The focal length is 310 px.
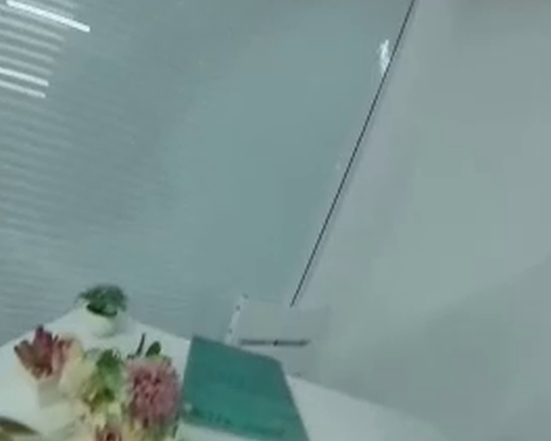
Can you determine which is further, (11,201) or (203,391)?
(11,201)

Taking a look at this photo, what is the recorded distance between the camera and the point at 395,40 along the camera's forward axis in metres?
0.94

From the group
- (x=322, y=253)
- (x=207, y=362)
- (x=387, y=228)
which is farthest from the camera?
(x=387, y=228)

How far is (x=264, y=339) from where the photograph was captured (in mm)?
811

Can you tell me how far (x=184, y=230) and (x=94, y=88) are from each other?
0.33 m

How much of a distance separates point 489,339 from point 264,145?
759 mm

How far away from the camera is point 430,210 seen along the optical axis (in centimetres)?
98.6

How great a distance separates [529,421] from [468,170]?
74.2cm

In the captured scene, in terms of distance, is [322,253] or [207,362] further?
[322,253]

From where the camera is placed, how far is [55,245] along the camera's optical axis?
531mm

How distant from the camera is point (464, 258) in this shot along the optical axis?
33.32 inches

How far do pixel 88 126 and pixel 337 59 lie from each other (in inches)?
24.27

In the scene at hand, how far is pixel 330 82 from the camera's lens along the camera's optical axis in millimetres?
832

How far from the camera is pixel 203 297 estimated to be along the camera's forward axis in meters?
0.73

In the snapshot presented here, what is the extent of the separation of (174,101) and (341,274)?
69.1 cm

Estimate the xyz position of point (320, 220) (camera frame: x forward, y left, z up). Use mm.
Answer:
(907, -127, 2)

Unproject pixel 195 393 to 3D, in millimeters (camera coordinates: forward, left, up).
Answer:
(343, 103, -212)

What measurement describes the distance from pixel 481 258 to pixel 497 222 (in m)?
0.11

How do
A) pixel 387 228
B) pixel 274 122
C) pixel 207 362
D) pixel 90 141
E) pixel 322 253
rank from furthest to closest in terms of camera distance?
pixel 387 228 > pixel 322 253 > pixel 274 122 > pixel 90 141 > pixel 207 362

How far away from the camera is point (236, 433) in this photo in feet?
0.97

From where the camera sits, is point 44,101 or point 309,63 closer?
point 44,101

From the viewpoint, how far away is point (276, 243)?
2.727 feet

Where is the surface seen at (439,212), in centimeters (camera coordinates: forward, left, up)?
(96.1, -51.6, 4.7)
